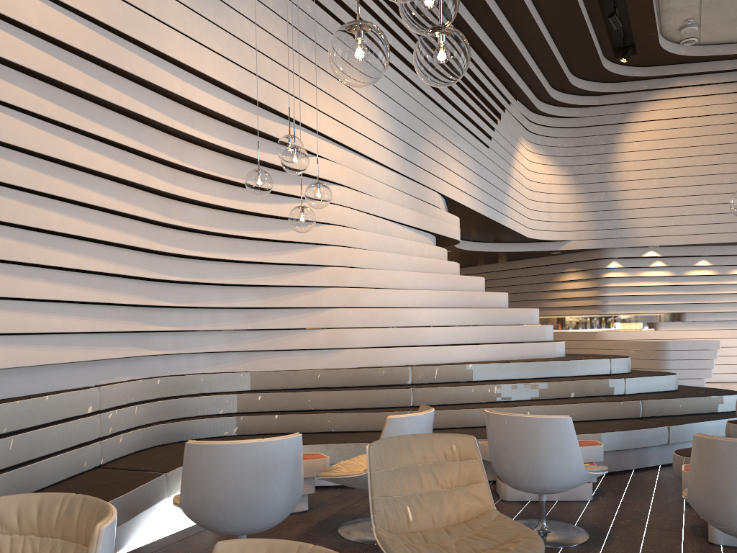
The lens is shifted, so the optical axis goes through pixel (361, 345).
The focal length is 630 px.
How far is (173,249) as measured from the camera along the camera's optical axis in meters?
4.43

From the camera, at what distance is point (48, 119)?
3.23 meters

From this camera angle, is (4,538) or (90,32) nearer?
(4,538)

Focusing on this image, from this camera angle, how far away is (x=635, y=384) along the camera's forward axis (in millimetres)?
6239

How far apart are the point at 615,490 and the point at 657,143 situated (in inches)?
367

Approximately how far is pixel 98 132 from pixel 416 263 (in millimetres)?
3599

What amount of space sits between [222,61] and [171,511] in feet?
9.85

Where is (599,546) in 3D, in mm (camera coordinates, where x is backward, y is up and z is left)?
(-3609, -1142, -1354)

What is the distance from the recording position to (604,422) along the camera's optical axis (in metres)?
5.71

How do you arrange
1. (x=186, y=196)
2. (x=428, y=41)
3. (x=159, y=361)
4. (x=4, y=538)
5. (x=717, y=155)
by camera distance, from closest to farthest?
(x=428, y=41) → (x=4, y=538) → (x=186, y=196) → (x=159, y=361) → (x=717, y=155)

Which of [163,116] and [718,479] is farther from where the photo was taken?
[163,116]

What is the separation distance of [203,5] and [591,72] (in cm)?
941

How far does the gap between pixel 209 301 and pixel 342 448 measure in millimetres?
1556

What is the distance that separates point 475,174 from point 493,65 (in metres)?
2.03

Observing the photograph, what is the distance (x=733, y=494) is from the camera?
274 centimetres

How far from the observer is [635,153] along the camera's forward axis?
1199 centimetres

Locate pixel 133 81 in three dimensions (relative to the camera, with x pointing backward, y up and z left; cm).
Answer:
(-368, 153, 132)

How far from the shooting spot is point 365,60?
166 cm

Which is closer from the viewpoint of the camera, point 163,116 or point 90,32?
point 90,32

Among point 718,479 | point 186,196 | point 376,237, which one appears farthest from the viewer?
point 376,237

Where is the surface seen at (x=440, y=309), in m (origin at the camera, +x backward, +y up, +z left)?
(-6.14, 0.35, -0.77)

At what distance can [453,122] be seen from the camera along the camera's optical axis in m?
8.15

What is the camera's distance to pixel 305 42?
5057mm
